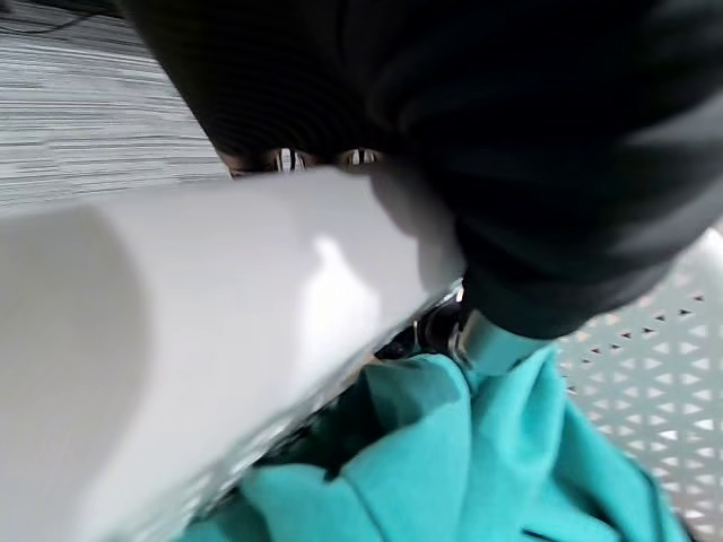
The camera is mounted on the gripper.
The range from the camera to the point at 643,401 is 25cm.
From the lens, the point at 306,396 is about 7cm away.
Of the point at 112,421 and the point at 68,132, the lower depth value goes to the point at 112,421.
